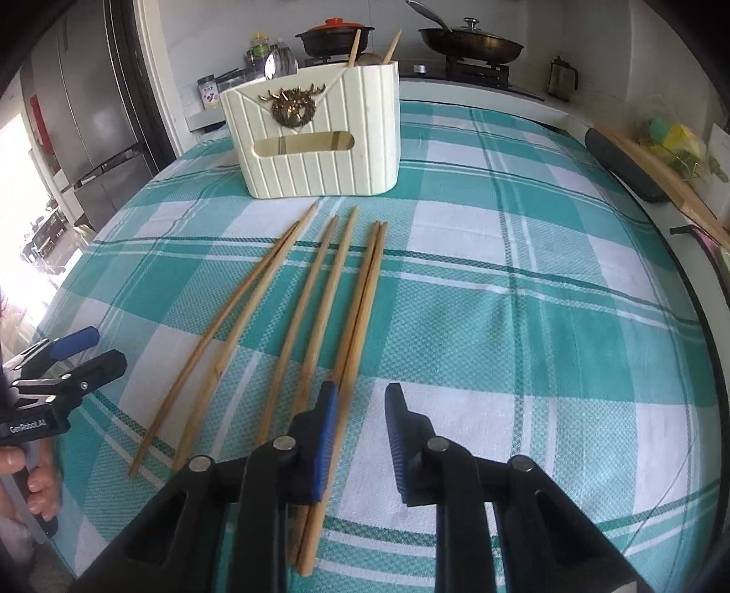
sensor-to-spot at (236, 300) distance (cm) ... 18.1
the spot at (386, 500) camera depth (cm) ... 10.8
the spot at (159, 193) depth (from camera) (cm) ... 34.4
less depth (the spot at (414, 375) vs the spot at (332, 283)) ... spot at (414, 375)
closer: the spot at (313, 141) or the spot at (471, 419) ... spot at (471, 419)
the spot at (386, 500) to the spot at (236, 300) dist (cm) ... 15.5
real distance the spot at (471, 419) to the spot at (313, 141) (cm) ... 24.0
